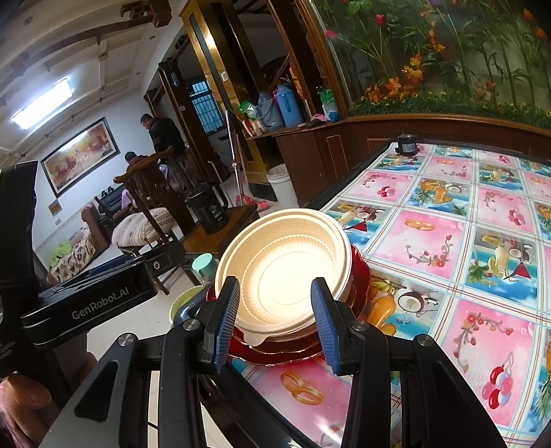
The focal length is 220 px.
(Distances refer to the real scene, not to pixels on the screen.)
Input: Distance between point (146,111) and point (209,120) please
No need to be exact.
Output: 1.5 meters
Input: Any red plates in view? (Y/N)
Output: Y
Input: Judging by depth only, is the cream bowls nearer to the viewer than point (98,129)? (Y/N)
Output: Y
Input: Find the depth of point (148,79). No need to be exact.
Output: 3.3 meters
